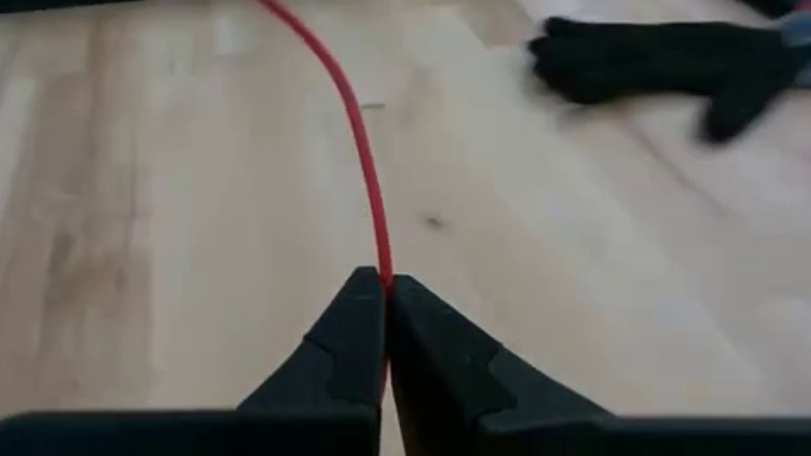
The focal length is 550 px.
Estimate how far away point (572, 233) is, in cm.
25.4
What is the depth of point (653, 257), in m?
0.24
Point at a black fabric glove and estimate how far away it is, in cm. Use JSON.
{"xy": [726, 62], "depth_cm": 33.6}
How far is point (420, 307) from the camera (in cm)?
8.8
